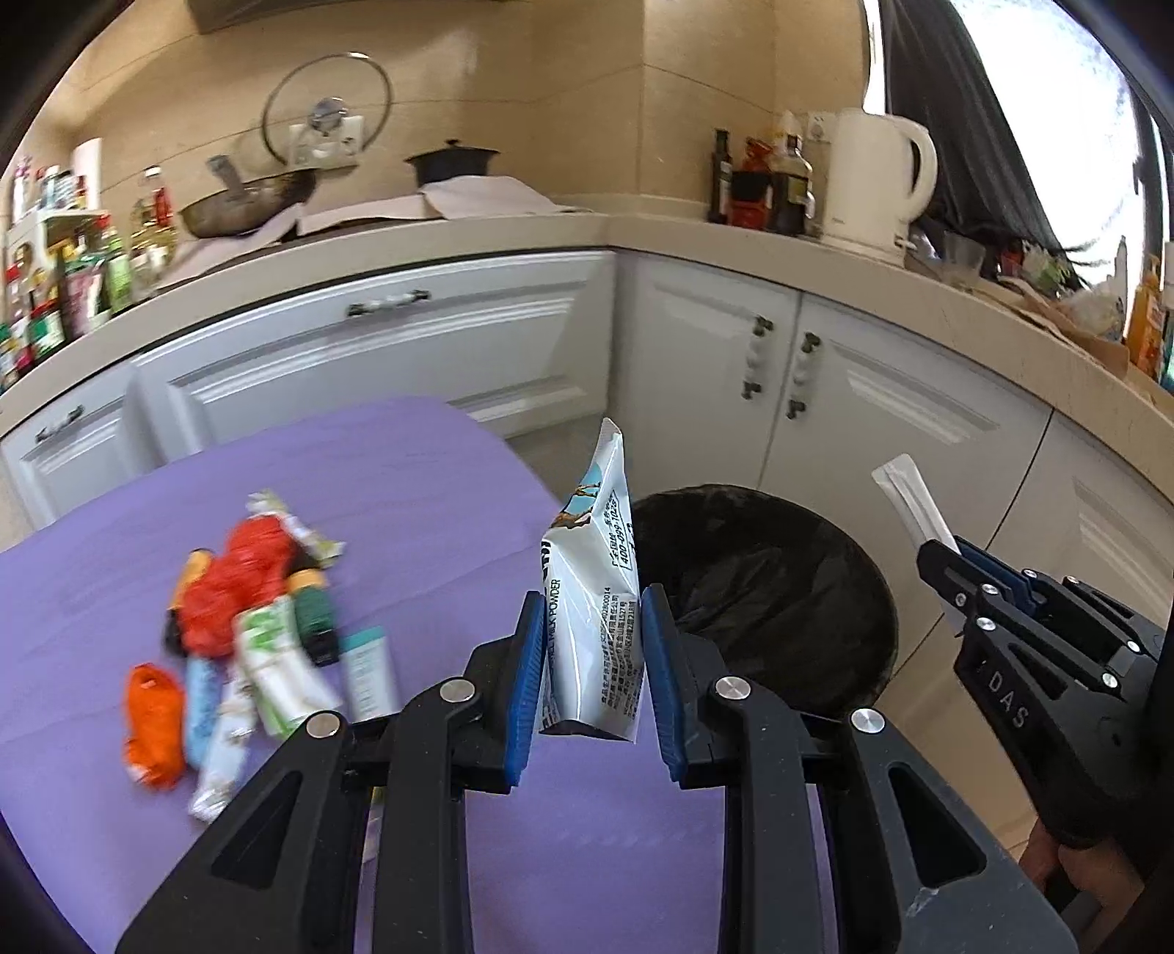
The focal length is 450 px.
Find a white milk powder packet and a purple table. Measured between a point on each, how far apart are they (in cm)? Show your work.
White milk powder packet: at (593, 588), depth ≈ 11.8 cm
Purple table: at (441, 500), depth ≈ 28.8 cm
Difference in the image plane ≈ 10.3 cm
Depth difference = 28.8 - 11.8 = 17.0 cm
Distance = √(difference in the image plane² + depth difference²) = √(10.3² + 17.0²) = 19.9 cm
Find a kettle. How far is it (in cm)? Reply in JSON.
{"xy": [874, 184], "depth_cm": 45.8}
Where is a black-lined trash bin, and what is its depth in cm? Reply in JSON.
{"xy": [778, 580], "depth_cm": 42.0}
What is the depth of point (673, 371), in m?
0.724
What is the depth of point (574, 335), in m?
0.740
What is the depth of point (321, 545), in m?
0.234
